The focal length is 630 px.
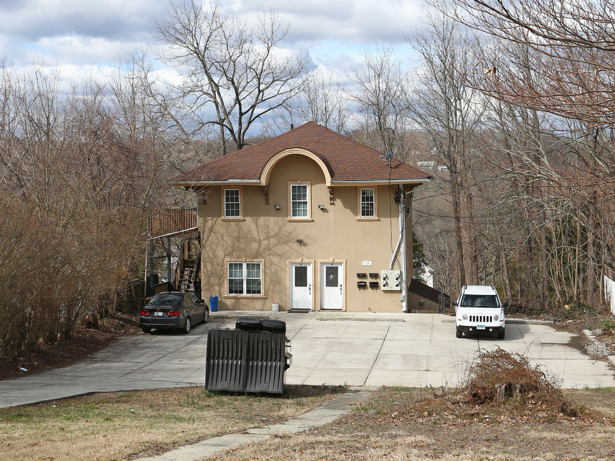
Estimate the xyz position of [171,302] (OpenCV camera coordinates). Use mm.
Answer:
(-5012, 2653, 23161)

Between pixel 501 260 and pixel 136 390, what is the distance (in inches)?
1261

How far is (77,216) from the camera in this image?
68.0 feet

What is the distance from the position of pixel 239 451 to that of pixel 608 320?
20.6 meters

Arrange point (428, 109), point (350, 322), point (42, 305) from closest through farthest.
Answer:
point (42, 305)
point (350, 322)
point (428, 109)

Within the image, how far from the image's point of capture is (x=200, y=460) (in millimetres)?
7712

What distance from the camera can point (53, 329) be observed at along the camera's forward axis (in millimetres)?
18701

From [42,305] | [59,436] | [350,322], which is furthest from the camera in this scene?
[350,322]

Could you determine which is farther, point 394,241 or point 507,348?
point 394,241

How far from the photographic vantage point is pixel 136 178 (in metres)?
28.2

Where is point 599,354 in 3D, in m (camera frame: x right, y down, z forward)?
(8.80, 3.74, 19.08)

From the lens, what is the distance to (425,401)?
1119 cm

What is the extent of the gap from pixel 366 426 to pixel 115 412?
4532 mm

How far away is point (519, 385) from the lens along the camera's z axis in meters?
10.4

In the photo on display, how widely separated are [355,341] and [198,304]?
22.7 ft

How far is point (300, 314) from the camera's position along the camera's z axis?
27248mm

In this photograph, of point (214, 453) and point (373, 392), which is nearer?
point (214, 453)

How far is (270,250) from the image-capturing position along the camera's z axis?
93.6 feet

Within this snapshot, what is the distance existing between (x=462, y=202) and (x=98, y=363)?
27.5 m

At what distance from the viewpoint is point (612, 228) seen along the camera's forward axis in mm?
29734

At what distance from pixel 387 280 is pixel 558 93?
1931 centimetres

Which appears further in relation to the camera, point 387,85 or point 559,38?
point 387,85

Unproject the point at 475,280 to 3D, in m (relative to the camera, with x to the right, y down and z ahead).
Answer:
(10.55, 3.13, 39.78)
